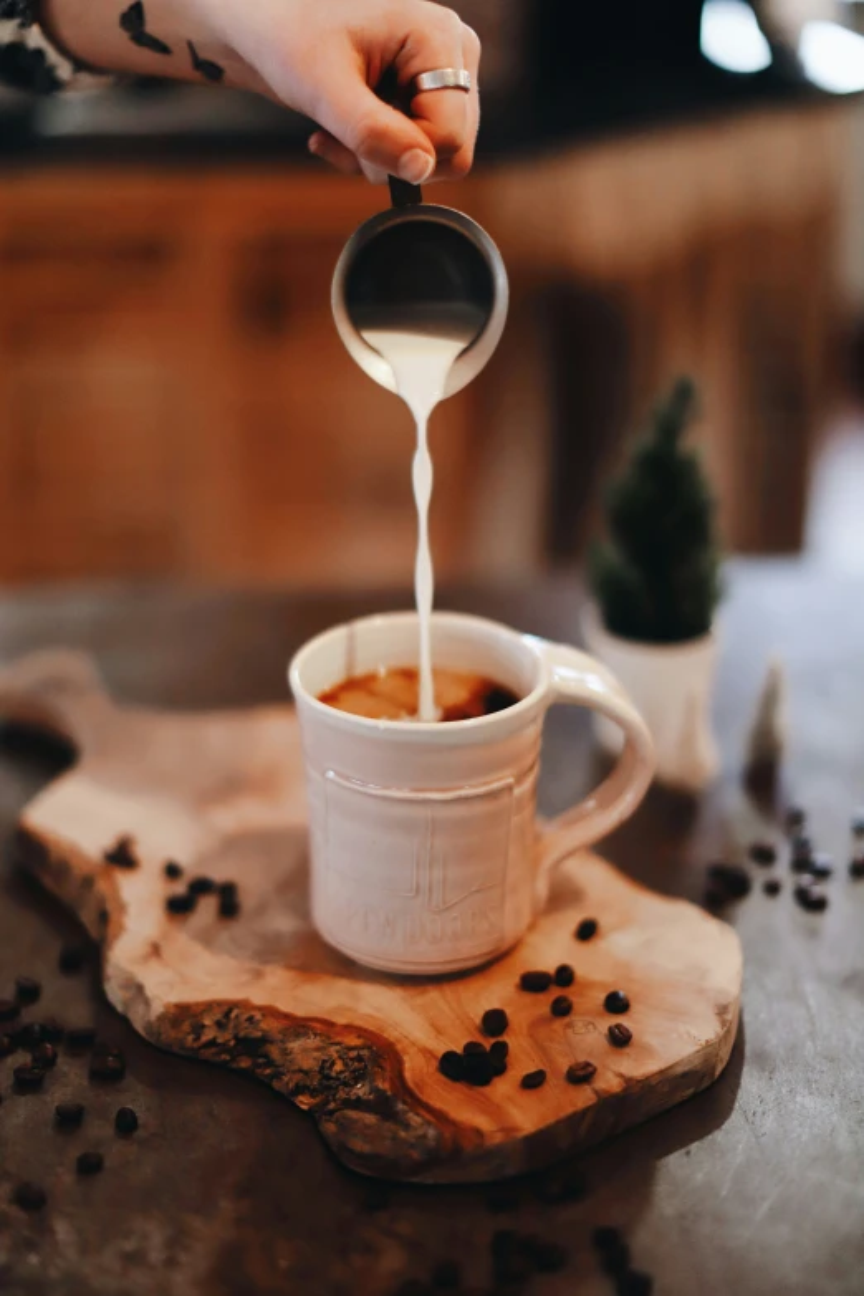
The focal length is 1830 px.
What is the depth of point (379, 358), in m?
0.591
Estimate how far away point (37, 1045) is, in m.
0.550
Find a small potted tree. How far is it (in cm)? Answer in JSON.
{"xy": [662, 593], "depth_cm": 69.8}
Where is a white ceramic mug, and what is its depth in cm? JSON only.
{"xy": [446, 795], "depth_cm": 54.4}
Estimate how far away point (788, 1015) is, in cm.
56.6
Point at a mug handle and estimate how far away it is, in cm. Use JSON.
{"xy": [619, 782], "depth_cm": 58.9}
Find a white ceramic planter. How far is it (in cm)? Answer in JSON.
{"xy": [664, 699], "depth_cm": 69.8}
